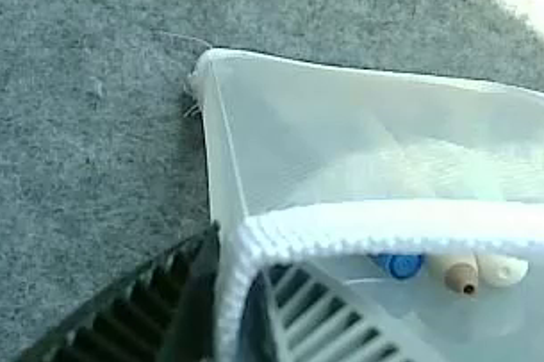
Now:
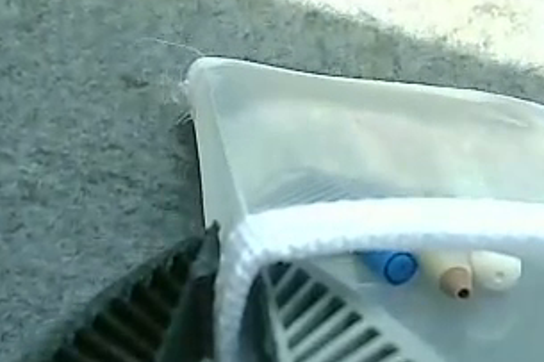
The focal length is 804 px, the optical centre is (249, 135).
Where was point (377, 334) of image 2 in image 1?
on the gripper
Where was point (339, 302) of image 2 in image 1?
on the gripper
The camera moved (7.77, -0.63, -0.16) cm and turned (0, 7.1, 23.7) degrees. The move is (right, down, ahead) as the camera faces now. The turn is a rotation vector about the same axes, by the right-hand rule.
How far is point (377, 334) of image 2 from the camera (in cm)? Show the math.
In image 1: it moves with the camera, so can't triangulate
Depth by eye ≈ 10.6 cm
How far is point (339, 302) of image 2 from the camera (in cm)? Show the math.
In image 1: it moves with the camera, so can't triangulate
Depth by eye ≈ 11.4 cm
